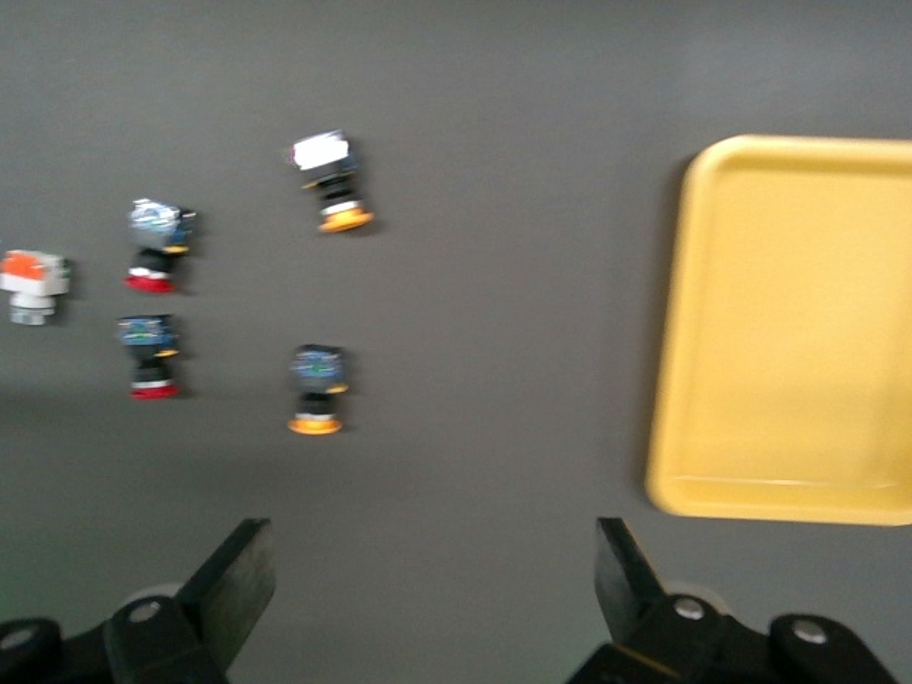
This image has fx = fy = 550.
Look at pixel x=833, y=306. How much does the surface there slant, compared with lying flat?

Approximately 1 deg.

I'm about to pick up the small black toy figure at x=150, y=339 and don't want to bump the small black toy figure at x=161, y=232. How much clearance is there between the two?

Approximately 2.3 centimetres.

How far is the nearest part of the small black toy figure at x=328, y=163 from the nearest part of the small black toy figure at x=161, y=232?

Approximately 10.4 centimetres.

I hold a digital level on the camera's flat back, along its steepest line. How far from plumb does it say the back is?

Approximately 77 deg.

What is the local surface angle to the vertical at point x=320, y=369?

Approximately 79 deg.

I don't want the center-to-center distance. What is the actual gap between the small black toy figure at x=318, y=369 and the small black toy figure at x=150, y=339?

Approximately 11.0 centimetres.

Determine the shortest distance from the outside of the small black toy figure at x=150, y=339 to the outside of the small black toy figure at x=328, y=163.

Approximately 16.8 centimetres.

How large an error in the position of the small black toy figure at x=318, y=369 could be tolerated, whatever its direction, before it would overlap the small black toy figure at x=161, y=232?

Approximately 12.2 centimetres.

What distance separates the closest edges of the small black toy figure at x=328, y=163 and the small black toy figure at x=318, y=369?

Approximately 10.1 centimetres.

